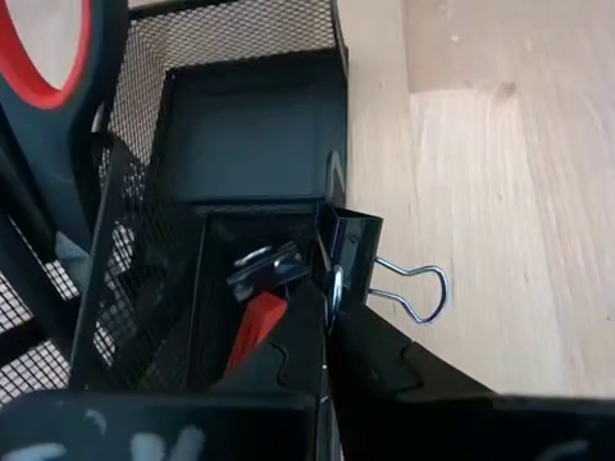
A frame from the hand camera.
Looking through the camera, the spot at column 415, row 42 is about 22.0 centimetres away.
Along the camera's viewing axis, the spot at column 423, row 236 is 18.5 centimetres out.
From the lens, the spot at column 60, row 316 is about 12.4 centimetres away.
